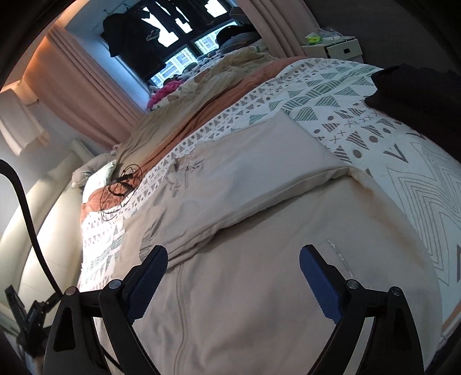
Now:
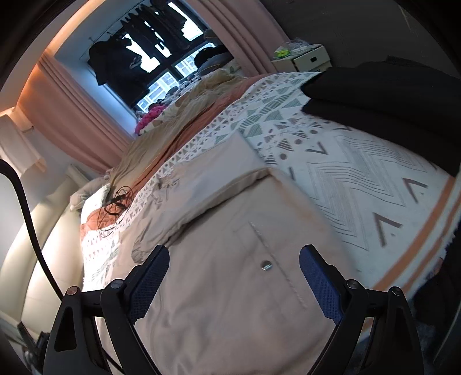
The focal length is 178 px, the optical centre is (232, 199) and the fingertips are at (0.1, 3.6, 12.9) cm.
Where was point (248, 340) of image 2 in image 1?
out of view
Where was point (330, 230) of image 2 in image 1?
[430, 264]
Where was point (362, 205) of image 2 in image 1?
[449, 235]
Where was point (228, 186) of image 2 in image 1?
[293, 183]
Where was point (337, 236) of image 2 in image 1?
[434, 271]
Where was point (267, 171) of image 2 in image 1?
[347, 171]
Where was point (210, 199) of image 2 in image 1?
[264, 199]
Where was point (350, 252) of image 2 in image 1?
[437, 288]
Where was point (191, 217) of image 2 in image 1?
[234, 220]
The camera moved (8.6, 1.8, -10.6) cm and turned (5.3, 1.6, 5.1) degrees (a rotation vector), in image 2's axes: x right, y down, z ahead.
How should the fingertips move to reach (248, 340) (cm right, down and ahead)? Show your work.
Same point in image 1: out of view, so can't triangulate
Estimated depth ≈ 17.2 cm
Right of the camera ≈ 2.0 cm
Down from the camera ≈ 17.8 cm
From the fingertips = (right, down, depth) - fingertips = (2.0, 17.8, 17.2) - (0.1, 3.6, 12.9) = (1.9, 14.2, 4.3) cm
Between the fingers? no
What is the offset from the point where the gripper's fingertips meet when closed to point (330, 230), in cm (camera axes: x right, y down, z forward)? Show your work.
Same point in image 1: (430, 264)
Lens distortion: too large to triangulate
Estimated depth ≈ 20.1 cm
Right of the camera ≈ 12.5 cm
Down from the camera ≈ 4.1 cm
From the fingertips = (right, down, depth) - fingertips = (12.5, 4.1, 20.1) - (0.1, 3.6, 12.9) = (12.4, 0.5, 7.2) cm
Between the fingers? no
